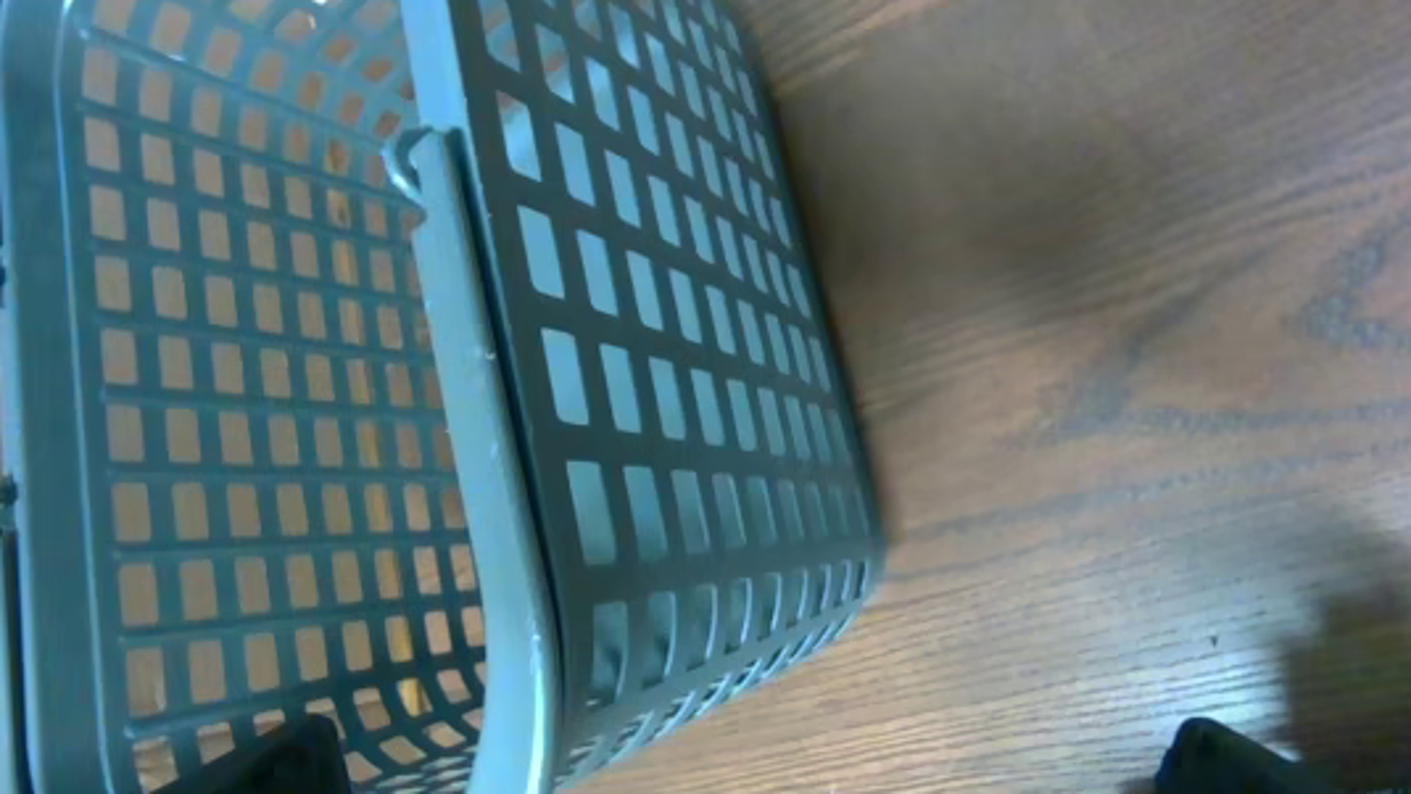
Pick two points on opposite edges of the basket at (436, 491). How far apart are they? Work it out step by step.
True size ≈ 31.1 cm
Opposite edges: (6, 458), (861, 458)
Size in pixels = 861 − 6 = 855 px
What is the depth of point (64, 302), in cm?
29.5
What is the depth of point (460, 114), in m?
0.189
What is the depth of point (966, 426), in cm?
39.7
